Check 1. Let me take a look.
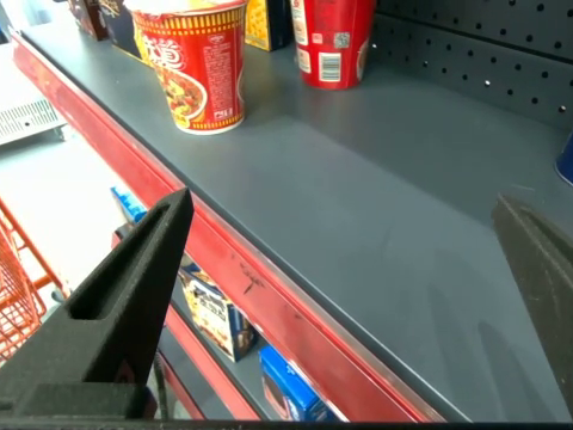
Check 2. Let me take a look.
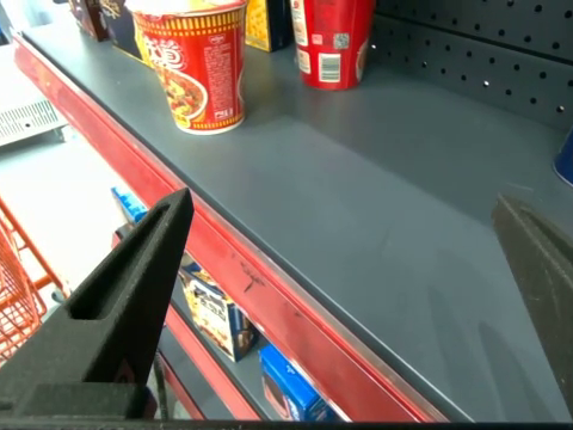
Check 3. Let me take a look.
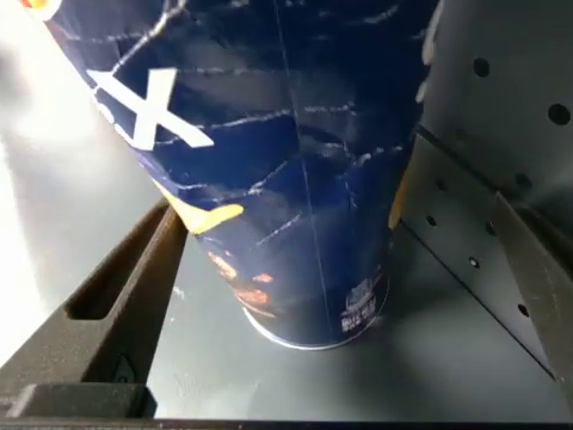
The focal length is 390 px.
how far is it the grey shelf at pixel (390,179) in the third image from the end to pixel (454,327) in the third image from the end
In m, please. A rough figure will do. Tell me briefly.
That's roughly 0.13 m.
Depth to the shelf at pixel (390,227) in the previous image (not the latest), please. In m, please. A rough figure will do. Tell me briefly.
Looks like 0.27 m.
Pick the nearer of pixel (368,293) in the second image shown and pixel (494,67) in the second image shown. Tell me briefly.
Pixel (368,293) in the second image shown is closer to the camera.
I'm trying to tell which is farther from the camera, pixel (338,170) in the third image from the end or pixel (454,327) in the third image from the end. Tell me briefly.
Pixel (338,170) in the third image from the end is deeper.
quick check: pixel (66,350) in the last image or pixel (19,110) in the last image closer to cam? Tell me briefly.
It looks like pixel (66,350) in the last image is nearer.
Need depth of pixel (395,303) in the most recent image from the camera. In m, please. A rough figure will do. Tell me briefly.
It's 0.18 m away.
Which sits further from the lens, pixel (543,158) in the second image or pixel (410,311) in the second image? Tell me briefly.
That's pixel (543,158) in the second image.
